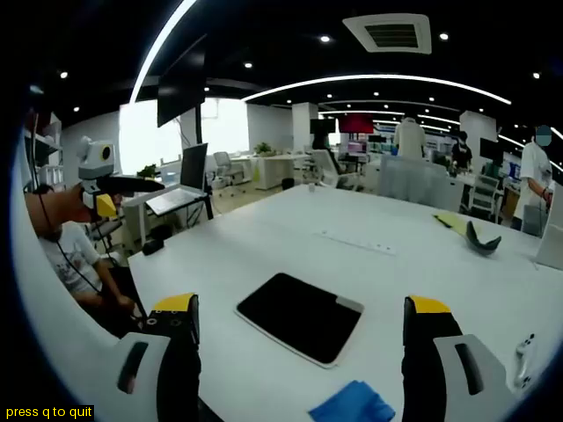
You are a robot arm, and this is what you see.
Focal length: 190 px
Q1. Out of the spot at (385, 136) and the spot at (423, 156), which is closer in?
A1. Pretty sure it's the spot at (423, 156).

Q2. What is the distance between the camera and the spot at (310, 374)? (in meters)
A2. Around 0.22 metres.

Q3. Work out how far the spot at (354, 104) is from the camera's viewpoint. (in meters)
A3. About 5.68 metres.

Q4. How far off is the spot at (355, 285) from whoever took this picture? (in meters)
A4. Around 0.41 metres.

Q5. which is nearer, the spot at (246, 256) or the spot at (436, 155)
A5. The spot at (246, 256) is nearer.

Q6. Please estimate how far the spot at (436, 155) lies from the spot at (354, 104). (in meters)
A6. About 4.45 metres, straight-line.

